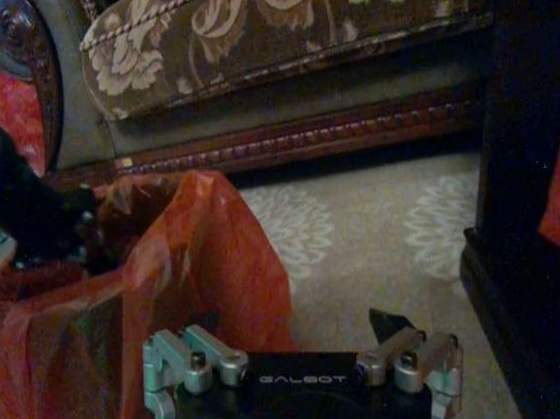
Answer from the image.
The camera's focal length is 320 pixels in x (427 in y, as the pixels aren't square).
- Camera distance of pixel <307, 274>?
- It's roughly 25.7 inches from the lens.
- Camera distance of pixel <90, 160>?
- It's roughly 37.2 inches from the lens.
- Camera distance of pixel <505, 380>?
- It's roughly 16.3 inches from the lens.
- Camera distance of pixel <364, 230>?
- It's roughly 28.4 inches from the lens.
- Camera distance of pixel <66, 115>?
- It's roughly 35.3 inches from the lens.
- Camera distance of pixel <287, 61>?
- It's roughly 27.9 inches from the lens.
